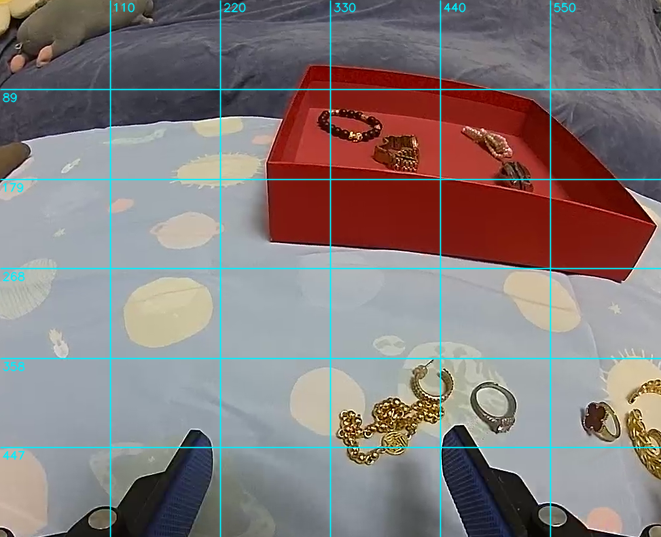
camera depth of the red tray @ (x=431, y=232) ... 8.5 inches
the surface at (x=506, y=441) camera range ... 5.6 inches
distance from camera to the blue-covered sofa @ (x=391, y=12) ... 36.7 inches
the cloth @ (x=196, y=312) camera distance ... 7.1 inches
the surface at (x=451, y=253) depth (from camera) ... 8.8 inches
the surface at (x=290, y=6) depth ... 37.1 inches
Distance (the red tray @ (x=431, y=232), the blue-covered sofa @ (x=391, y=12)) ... 39.1 inches
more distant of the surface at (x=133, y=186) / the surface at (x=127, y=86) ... The surface at (x=127, y=86)
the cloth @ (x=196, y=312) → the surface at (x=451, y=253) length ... 5.5 inches
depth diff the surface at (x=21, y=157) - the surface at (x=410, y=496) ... 7.5 inches
